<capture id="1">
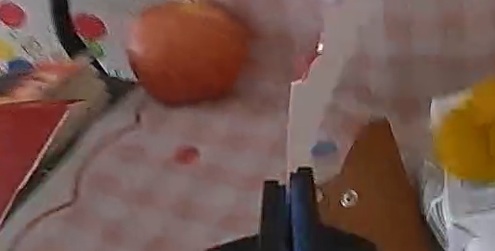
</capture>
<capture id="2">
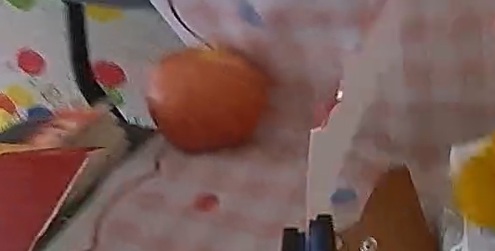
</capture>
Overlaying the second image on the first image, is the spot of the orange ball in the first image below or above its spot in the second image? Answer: Above.
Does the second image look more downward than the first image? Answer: No.
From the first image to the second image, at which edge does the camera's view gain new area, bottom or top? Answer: Top.
